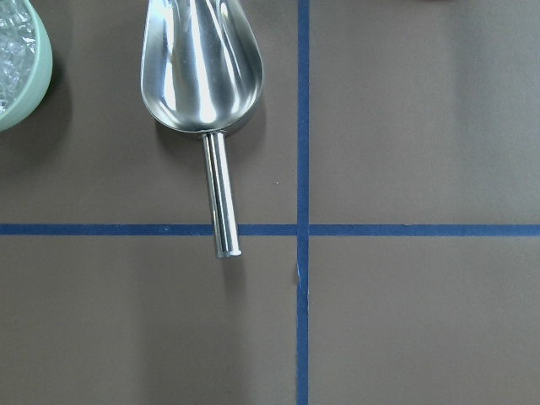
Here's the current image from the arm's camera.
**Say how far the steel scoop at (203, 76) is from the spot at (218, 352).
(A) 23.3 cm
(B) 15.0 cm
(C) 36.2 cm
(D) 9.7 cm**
(A) 23.3 cm

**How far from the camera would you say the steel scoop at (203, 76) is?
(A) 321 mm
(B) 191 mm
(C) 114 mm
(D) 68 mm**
(A) 321 mm

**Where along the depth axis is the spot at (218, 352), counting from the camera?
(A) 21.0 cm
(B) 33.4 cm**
(B) 33.4 cm

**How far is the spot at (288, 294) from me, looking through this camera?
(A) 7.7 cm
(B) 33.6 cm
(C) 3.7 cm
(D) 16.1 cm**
(B) 33.6 cm

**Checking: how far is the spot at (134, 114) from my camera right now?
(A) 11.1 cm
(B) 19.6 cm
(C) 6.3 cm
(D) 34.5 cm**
(D) 34.5 cm

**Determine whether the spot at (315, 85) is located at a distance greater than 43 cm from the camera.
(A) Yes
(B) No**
(B) No

